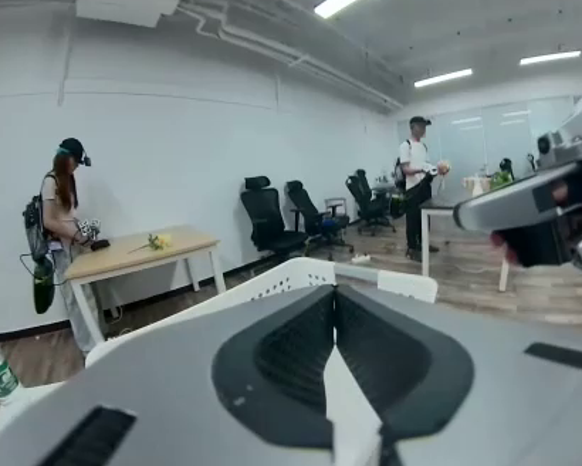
Work out whether point <341, 219> or point <395, 131> is the more distant one.
point <395, 131>
Given point <314, 108> and point <226, 145>, return the one closer to the camera.
point <226, 145>
What's the depth to point <320, 159>, in m?
3.37
Is point <376, 154> less than 2 m from the camera? Reply YES or NO.
NO
From where this photo was taken, how far away is point <276, 90>, in m?
2.67
For the log: distance between point <320, 159> and point <226, 145>, in m?
1.60
If you stretched a string from point <395, 131> straight to point <376, 154>, how long would it be, in m?
1.23
Determine the distance from point <314, 108> to point <276, 90>. Report lengths in m.
0.79
